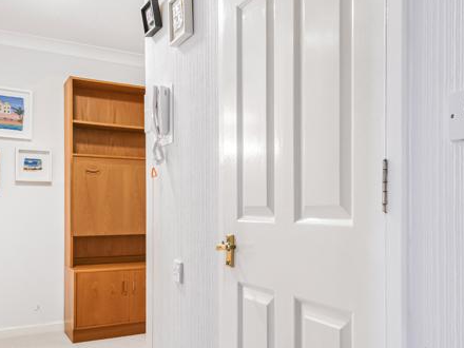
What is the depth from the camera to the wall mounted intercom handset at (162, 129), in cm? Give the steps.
Edge pixels: (161, 85), (161, 165)
Actual size across the line of sight ~ 38.5 cm
Size in the image = 165 - 85 = 80 px
Focal length ~ 480 px
Depth = focal length * actual size / size in the image = 480 * 38.5 / 80 = 231.0 cm
